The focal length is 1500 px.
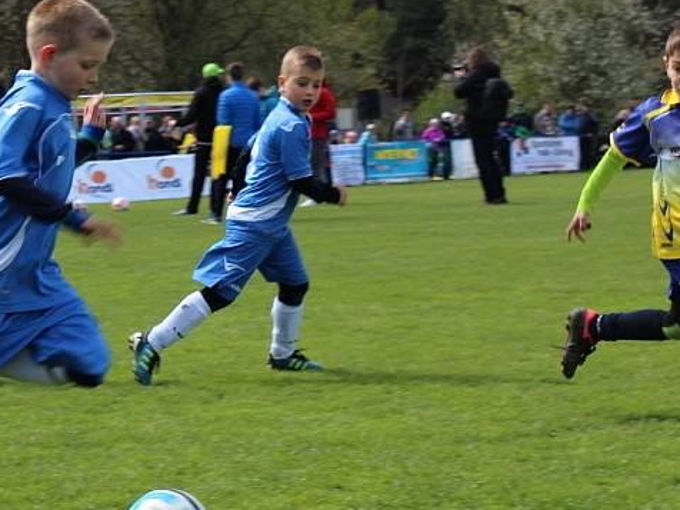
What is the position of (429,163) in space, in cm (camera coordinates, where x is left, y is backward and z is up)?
(-186, -3123, 190)

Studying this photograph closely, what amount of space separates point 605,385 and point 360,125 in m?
40.5

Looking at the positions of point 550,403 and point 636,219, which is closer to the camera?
point 550,403

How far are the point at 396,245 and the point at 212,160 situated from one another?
4.36 m

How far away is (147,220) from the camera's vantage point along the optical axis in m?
19.4

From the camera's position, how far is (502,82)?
20563mm

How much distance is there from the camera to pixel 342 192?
773 centimetres

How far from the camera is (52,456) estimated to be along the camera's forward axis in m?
6.20

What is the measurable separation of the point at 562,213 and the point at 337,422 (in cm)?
1243

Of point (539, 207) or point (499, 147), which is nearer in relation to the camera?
point (539, 207)

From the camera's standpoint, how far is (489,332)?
9.45 metres

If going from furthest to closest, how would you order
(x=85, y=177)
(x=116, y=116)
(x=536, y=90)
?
(x=536, y=90) > (x=116, y=116) > (x=85, y=177)

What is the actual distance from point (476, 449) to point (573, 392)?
1.38 m

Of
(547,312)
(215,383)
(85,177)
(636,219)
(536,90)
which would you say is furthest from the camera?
(536,90)

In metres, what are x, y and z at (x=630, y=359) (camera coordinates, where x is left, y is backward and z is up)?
(-1.62, -8.40, -0.58)

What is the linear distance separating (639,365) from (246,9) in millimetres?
39274

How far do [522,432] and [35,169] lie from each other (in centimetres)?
267

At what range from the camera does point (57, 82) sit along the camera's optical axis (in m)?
4.88

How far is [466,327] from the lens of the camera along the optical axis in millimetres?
9645

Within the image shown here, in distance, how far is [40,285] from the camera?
4873mm

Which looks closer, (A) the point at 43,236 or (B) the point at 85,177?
(A) the point at 43,236

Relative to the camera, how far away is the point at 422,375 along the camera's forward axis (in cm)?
802

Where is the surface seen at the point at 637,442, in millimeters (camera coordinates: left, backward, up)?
(-1242, -6315, -780)
